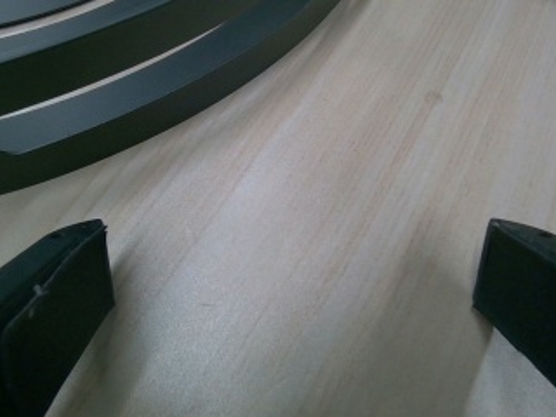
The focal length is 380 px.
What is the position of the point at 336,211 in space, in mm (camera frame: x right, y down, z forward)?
(17, 1, 111)

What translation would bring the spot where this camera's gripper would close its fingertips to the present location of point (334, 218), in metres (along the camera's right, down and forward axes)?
(0.013, -0.005, -0.004)

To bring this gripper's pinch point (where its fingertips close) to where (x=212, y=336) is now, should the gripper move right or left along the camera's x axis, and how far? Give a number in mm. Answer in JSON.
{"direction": "left", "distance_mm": 19}

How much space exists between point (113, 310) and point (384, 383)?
0.07 m

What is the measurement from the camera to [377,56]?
0.458ft

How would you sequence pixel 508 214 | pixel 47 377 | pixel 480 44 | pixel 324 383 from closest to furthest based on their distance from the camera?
pixel 47 377 < pixel 324 383 < pixel 508 214 < pixel 480 44

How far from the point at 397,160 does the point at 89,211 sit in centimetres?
9.4

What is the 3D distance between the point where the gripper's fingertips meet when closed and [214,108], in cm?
4.9

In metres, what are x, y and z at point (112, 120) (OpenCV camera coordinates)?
(-0.049, -0.026, 0.108)

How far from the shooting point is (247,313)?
0.10m

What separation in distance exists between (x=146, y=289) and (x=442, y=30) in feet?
0.46

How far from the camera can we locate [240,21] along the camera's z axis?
0.14 metres

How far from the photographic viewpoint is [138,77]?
0.409 ft

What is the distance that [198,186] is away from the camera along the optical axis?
11.2 cm

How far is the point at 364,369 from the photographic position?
9.3cm

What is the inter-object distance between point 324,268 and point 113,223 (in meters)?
0.06

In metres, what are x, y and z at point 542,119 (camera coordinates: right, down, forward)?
(0.088, -0.030, 0.130)

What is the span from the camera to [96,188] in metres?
0.11

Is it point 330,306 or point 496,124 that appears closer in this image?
point 330,306

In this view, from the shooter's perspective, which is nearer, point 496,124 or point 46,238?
point 46,238

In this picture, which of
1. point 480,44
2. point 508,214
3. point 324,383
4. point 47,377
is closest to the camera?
point 47,377

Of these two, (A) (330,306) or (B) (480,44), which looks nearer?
(A) (330,306)

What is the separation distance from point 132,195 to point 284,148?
4.8 centimetres

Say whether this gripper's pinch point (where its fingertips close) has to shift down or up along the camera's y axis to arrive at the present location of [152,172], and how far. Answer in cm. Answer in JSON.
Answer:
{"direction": "up", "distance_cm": 1.8}

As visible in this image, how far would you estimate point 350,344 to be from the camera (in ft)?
0.31

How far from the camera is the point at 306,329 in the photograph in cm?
9.6
